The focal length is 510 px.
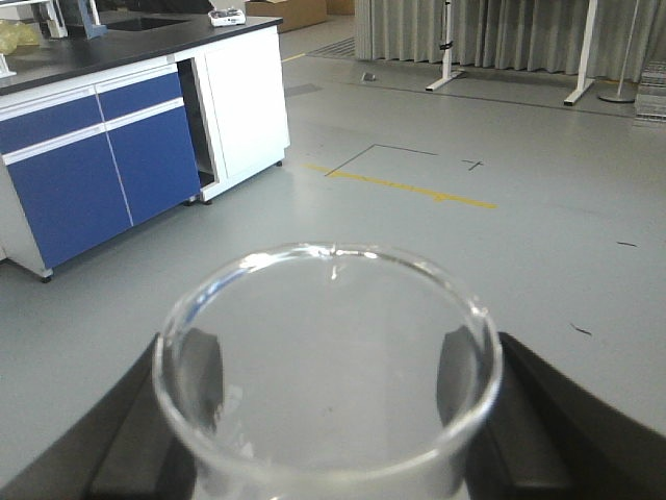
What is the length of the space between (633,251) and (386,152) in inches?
56.68

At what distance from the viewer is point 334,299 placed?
4.68 inches

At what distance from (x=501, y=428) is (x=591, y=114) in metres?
3.802

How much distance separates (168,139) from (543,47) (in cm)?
326.4

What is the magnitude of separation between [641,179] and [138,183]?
2367mm

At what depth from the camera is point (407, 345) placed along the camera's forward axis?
0.383 ft

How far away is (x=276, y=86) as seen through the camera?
275.2 centimetres

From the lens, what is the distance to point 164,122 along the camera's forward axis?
2240 mm

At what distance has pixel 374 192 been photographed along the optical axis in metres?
2.594

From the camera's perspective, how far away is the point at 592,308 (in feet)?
5.664

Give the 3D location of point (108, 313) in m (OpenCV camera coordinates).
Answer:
(-0.800, 0.285, 1.855)

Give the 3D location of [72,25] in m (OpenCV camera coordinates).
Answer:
(-1.198, -0.960, 2.392)

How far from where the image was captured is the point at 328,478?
7.8 cm

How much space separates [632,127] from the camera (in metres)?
3.162

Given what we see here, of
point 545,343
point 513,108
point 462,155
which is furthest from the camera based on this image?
point 513,108

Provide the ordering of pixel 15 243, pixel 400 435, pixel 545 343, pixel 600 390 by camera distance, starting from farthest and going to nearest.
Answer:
pixel 15 243 → pixel 545 343 → pixel 600 390 → pixel 400 435

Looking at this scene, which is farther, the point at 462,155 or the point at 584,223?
the point at 462,155

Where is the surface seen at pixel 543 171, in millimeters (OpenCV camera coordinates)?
(1098, -323, 2688)

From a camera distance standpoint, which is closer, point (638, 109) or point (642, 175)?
point (642, 175)

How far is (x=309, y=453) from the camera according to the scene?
0.122 metres

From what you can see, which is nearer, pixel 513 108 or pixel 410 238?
pixel 410 238

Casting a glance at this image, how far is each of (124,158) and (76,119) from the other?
25.4cm

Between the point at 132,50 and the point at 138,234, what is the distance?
0.791 m
